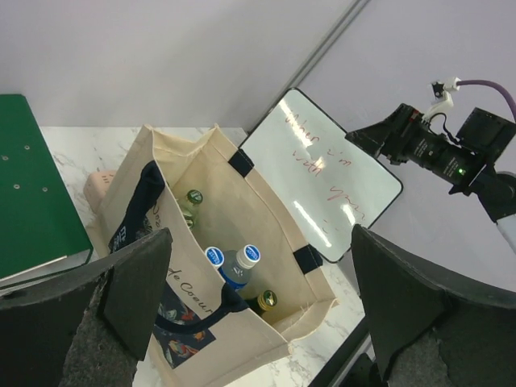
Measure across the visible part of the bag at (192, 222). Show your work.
Actual size ≈ 33.0 cm
Opposite edges: (144, 126), (263, 364)
Size in the image = √((263 − 144)² + (364 − 126)²) = 266 px
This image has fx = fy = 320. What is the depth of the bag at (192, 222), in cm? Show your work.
Depth = focal length × actual size / size in the image = 320 × 33.0 / 266 = 39.7 cm
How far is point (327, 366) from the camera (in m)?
0.695
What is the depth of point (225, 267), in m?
0.473
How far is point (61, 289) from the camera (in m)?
0.077
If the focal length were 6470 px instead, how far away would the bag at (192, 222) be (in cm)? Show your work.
Depth = focal length × actual size / size in the image = 6470 × 33.0 / 266 = 802.7 cm
